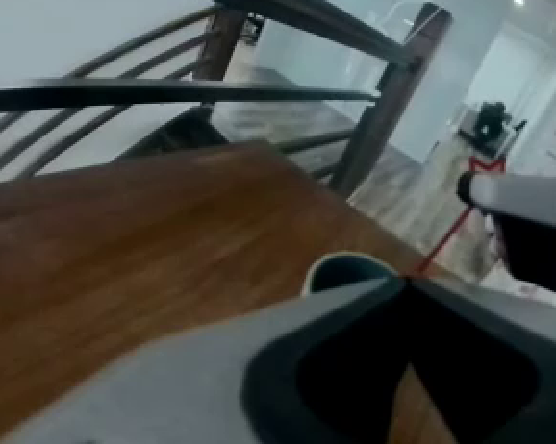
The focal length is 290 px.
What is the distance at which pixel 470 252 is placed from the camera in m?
2.002

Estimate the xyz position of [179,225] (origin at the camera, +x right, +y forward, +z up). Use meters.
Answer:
(-0.119, 0.378, -0.007)

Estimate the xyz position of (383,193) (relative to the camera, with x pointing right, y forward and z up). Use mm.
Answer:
(840, 2259, 212)

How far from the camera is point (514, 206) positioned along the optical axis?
0.459ft

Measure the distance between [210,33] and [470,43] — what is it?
2704mm

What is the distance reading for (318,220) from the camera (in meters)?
0.460

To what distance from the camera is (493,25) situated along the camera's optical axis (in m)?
2.025

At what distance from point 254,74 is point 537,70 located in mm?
4112

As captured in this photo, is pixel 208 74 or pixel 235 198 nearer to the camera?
pixel 235 198

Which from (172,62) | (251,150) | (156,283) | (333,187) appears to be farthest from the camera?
(172,62)

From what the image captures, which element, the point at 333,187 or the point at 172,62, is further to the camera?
the point at 172,62

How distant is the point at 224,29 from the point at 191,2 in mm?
296

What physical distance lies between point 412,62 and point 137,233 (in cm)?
130.0

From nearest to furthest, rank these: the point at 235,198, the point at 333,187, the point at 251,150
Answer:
the point at 235,198 → the point at 251,150 → the point at 333,187

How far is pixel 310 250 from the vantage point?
1.357 ft

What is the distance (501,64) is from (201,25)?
4089mm

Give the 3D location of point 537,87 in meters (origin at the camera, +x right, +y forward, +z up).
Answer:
(3.660, 2.707, 1.801)

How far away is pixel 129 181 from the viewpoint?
39.6cm

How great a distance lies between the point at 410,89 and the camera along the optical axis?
125.1 cm

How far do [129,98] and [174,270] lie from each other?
0.941ft

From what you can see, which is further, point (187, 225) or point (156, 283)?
point (187, 225)

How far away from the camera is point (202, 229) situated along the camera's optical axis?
38.6cm

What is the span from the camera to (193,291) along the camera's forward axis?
32.7 cm
